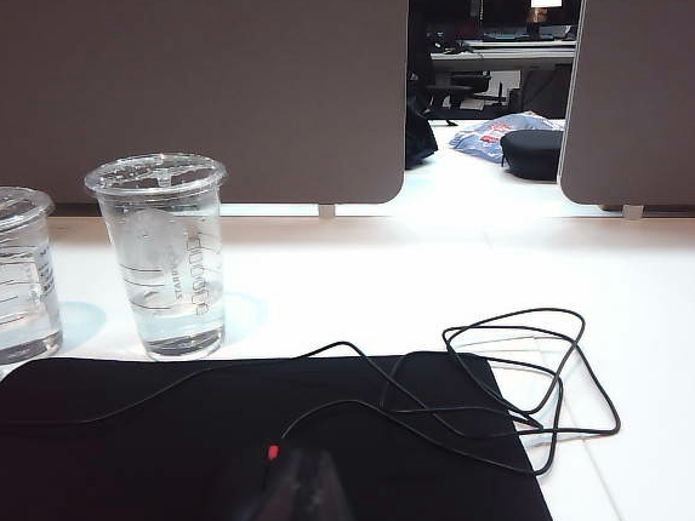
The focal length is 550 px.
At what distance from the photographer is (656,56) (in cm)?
63.4

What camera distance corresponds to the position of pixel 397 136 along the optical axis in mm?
691

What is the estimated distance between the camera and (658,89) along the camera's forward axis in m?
0.651

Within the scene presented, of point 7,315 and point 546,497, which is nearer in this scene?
point 546,497

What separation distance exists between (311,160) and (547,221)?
0.321 metres

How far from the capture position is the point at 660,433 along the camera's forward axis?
35.1 centimetres

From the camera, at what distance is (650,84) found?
2.129 ft

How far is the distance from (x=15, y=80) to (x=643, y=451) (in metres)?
0.755

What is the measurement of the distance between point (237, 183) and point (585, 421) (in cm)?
51.8

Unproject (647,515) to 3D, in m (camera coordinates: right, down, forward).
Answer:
(0.162, 0.138, 0.294)

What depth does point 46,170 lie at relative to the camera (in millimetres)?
732

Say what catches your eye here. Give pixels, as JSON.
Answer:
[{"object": "looped cable", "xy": [503, 387]}]

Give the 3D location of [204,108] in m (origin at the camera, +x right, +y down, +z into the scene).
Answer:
(-0.175, -0.187, 0.685)

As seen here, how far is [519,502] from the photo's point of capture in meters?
0.300

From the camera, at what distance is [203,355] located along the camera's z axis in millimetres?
448

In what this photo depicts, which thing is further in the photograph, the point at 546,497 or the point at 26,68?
the point at 26,68

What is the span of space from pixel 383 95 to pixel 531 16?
12.941 feet

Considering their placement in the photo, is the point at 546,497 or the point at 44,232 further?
the point at 44,232
